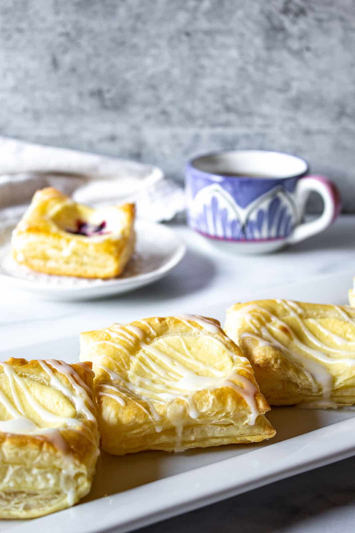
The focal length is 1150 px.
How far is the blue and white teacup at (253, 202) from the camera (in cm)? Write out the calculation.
Edges: (185, 199), (339, 199)
Real span ~ 11.0 cm
Span in the image = 339 - 185 = 154 px
Distance = focal length * real span / span in the image = 1150 * 11.0 / 154 = 82.1 cm
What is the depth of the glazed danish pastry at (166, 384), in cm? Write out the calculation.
Edges: (97, 406), (270, 406)
Real span ~ 9.1 cm
Span in the image = 270 - 97 = 173 px
Distance = focal length * real span / span in the image = 1150 * 9.1 / 173 = 60.5 cm
